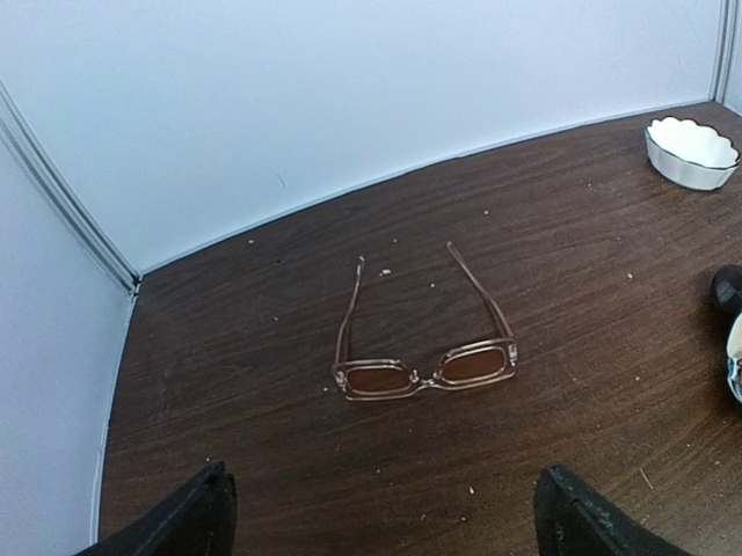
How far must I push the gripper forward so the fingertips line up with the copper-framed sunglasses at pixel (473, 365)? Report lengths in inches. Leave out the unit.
7.1
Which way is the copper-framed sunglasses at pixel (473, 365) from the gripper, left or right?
right
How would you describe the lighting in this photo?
The lighting is rather dim, with a cool bluish tint on the walls.
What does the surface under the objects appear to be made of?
Dark wood or wood-look material
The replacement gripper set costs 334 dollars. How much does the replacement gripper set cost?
The replacement gripper set costs 334 dollars.
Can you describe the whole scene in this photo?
A pair of sunglasses with brown lenses sits with its arms open on a dark brown surface scattered with small pale specks. A white dish with a scalloped rim is near the upper right, and some partly visible black and white items are at the right edge. Pale panels enclose the surface, and two dark gripper fingers show at the bottom.
